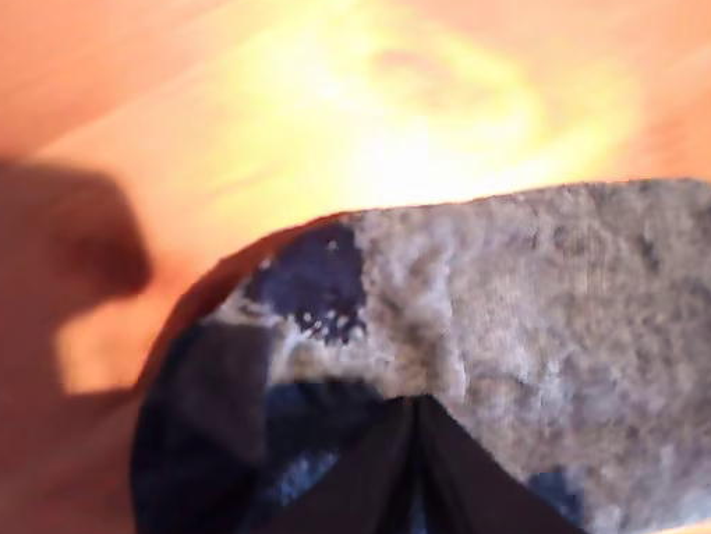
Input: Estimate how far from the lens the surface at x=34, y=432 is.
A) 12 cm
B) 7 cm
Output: A
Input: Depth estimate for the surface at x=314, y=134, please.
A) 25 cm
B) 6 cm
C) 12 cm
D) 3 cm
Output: C
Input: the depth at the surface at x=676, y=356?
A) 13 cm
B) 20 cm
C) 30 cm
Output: A
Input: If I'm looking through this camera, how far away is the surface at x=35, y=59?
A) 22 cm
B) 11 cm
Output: B
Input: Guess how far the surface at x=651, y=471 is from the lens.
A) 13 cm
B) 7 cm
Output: A
